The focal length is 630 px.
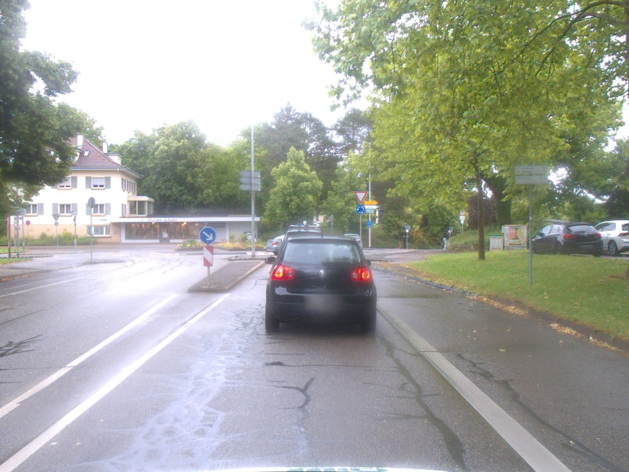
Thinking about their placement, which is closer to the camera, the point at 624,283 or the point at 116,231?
the point at 624,283

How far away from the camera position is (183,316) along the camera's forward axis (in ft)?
37.1

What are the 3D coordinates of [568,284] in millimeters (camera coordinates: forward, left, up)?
(15389, -6118, -1104)

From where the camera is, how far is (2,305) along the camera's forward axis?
555 inches

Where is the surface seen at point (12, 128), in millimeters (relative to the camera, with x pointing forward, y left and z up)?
(24800, 11905, 4052)

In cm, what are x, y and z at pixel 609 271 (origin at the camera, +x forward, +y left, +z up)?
(1646, -758, -88)

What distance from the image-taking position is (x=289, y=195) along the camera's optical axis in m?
72.5

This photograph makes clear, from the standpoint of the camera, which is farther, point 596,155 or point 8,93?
point 596,155

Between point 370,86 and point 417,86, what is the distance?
2017 mm

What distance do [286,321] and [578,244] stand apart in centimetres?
2048

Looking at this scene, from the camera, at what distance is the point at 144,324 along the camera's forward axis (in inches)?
407

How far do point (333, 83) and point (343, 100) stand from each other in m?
0.59

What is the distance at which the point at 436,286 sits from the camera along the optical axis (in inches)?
753

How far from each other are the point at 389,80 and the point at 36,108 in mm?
16817

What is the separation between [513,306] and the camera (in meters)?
13.8

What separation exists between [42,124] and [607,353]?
21312 millimetres

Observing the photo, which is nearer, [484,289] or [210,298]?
[210,298]

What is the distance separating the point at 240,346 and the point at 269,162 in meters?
71.3

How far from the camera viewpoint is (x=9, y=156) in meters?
25.4

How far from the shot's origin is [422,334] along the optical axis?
971 centimetres

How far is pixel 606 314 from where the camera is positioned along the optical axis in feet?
35.8

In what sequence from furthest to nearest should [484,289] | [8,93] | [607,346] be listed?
[8,93], [484,289], [607,346]

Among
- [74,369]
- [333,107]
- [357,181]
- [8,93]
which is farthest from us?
[357,181]
